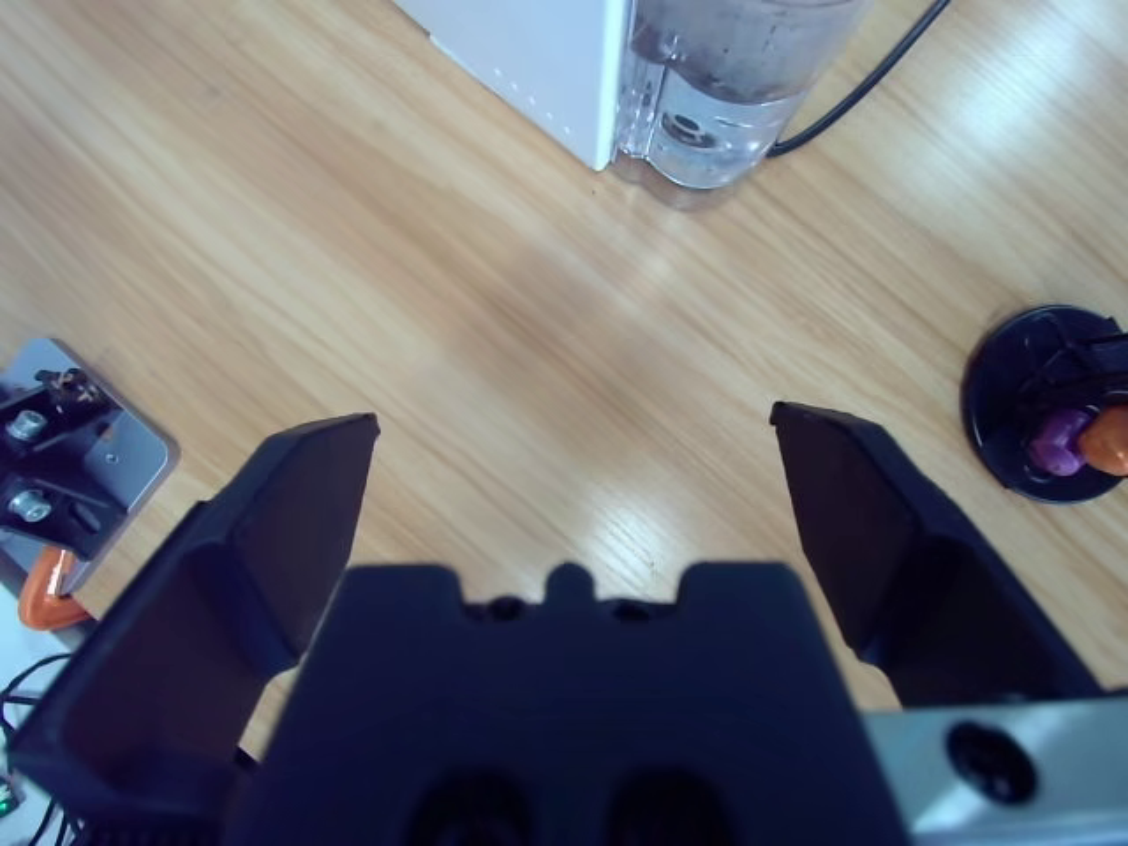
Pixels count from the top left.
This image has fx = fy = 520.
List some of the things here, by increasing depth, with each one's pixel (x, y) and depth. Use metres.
- white coffee machine: [697, 92]; 0.203 m
- orange clamp: [43, 605]; 0.278 m
- black round holder: [1040, 362]; 0.283 m
- metal mounting plate: [134, 457]; 0.286 m

